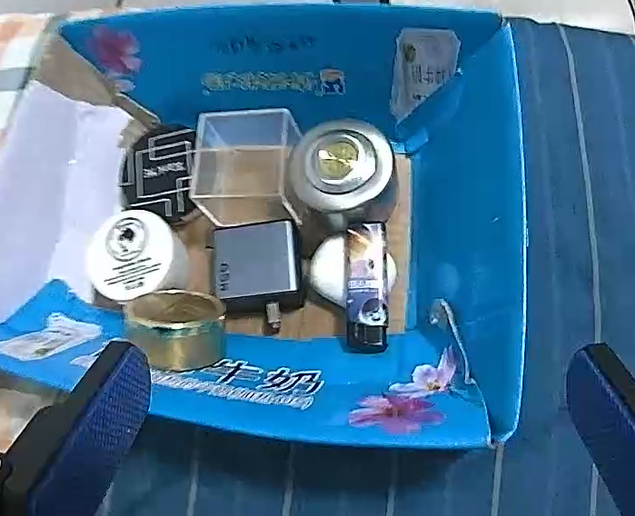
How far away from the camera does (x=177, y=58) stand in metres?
0.409

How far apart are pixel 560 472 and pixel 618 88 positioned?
32.4 cm

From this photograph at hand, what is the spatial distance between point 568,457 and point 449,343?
0.128 m

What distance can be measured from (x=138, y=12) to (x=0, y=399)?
0.340m

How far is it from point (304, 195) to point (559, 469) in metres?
0.263

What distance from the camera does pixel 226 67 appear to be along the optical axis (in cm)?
40.8

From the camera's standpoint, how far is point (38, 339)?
0.360 meters

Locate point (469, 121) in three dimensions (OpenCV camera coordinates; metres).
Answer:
(0.102, -0.091, 0.359)

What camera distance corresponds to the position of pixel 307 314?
40.9 cm

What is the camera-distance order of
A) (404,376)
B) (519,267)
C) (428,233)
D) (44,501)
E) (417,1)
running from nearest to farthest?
(44,501)
(519,267)
(404,376)
(428,233)
(417,1)

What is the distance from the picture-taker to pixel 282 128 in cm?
41.3

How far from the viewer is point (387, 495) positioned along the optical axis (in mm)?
360

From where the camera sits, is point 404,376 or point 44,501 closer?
point 44,501

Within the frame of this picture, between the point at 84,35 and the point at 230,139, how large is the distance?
152mm

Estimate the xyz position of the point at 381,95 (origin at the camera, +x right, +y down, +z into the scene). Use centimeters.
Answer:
(4.7, -11.9, 40.0)

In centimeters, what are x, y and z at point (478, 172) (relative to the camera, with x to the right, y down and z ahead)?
(10.1, -5.3, 34.1)

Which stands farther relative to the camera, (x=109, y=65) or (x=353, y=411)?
(x=109, y=65)

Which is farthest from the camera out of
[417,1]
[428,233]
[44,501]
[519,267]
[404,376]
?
[417,1]

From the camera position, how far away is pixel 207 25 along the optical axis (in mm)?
381

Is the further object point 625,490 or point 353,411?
point 353,411

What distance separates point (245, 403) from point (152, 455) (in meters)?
0.141

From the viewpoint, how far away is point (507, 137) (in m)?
0.313

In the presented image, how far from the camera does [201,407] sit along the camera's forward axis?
291 mm
